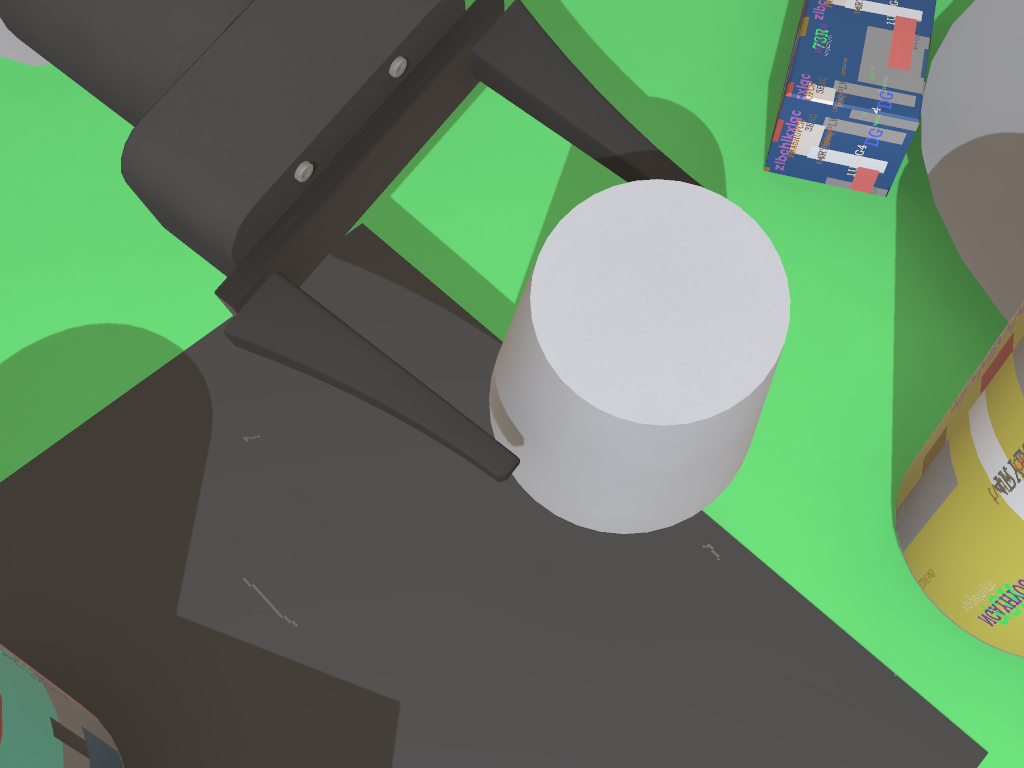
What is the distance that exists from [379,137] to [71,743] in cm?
15.7

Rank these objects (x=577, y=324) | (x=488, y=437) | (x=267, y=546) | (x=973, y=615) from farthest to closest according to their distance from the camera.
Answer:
(x=267, y=546)
(x=973, y=615)
(x=488, y=437)
(x=577, y=324)

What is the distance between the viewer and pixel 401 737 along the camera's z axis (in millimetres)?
284

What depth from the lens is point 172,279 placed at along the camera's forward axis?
1.196 feet

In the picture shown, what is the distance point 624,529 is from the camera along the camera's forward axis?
0.921 ft

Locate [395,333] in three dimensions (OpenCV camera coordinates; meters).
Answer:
(-0.039, -0.017, 0.352)

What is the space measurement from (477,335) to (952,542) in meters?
0.157

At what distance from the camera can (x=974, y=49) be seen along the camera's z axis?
1.298ft

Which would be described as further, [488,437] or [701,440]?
[488,437]

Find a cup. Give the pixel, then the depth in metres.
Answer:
(640,356), 0.209 metres

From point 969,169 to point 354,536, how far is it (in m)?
0.243

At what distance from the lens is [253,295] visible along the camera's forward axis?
0.251 meters

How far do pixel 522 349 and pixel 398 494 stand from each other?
10.9cm

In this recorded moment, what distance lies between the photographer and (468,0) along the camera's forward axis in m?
0.439

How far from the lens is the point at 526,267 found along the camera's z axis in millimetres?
367

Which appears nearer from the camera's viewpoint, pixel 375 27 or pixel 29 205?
pixel 375 27

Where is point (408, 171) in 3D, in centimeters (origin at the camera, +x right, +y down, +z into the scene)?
(-3.8, -7.8, 39.0)

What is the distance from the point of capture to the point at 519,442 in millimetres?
264
